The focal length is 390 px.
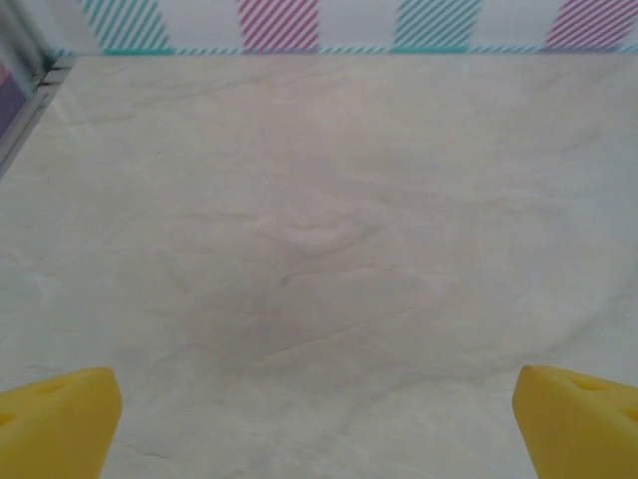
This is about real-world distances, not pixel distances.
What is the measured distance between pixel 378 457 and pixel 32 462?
0.612 ft

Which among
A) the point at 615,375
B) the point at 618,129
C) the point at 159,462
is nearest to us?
the point at 159,462

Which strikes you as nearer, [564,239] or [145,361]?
[145,361]

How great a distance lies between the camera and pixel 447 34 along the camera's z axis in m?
0.444

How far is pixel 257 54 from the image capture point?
1.433 feet

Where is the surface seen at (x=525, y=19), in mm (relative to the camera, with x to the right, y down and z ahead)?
(235, -245, 429)

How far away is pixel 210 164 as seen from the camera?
13.50 inches

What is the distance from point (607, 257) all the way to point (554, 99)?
186 mm

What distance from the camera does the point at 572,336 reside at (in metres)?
0.250

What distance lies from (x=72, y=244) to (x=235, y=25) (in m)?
0.303

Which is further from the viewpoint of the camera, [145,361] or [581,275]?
[581,275]

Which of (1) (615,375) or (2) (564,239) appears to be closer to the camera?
(1) (615,375)

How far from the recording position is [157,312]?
265 millimetres

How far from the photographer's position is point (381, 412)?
0.227m

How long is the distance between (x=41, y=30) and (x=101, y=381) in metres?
0.530

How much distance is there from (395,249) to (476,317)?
72mm

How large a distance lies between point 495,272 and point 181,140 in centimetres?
29.0

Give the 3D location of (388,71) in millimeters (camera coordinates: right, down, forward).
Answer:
(80, -180, 415)

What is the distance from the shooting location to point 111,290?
275 mm

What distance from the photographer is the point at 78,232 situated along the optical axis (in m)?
0.305

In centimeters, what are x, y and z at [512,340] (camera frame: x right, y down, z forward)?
(12.8, 6.4, 24.9)

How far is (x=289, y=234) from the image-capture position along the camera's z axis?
0.981 feet

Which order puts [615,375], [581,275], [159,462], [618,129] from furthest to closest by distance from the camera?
[618,129]
[581,275]
[615,375]
[159,462]
